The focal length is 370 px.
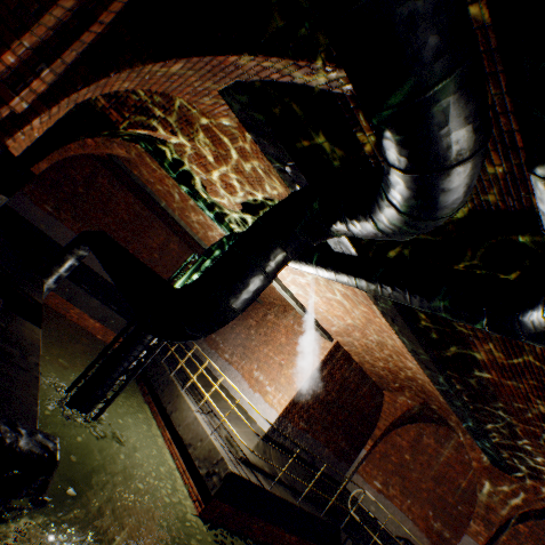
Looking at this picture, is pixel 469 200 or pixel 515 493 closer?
pixel 469 200

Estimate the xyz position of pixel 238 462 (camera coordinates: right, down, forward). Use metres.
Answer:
(-0.85, 4.83, 9.00)

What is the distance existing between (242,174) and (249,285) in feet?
13.1

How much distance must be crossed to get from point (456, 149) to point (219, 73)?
104 inches

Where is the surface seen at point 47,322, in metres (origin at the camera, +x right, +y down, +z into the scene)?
(-8.83, 2.05, 14.77)

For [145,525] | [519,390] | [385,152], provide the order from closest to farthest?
[385,152], [519,390], [145,525]

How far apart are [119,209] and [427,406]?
15.4 m

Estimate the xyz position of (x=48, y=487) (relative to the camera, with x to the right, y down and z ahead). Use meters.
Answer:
(-2.06, 2.00, 3.36)

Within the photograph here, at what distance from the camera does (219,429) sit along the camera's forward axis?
10.5m

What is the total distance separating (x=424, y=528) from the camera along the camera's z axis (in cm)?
1107

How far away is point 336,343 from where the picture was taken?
12.1 metres

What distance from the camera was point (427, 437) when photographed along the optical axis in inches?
509

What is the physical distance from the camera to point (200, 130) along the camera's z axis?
694 centimetres

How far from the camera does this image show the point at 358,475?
13.5 metres

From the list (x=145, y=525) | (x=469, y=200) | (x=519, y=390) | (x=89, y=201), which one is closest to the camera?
(x=469, y=200)

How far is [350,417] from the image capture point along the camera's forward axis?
520 inches

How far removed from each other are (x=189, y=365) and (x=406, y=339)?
1118 centimetres

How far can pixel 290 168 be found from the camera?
4.60m

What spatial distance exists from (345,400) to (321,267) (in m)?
8.49

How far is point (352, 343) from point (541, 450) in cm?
547

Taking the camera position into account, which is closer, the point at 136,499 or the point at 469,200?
the point at 469,200

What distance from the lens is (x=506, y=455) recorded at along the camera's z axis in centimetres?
897

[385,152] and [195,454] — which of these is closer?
[385,152]
